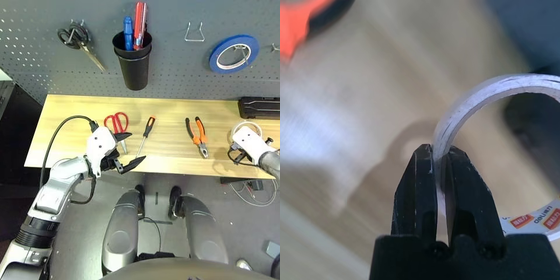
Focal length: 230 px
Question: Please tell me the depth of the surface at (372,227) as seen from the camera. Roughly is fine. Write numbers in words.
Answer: one hundred forty-four millimetres

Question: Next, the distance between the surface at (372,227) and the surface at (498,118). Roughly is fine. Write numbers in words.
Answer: one hundred forty-one millimetres

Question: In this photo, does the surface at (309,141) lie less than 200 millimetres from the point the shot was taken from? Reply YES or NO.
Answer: YES

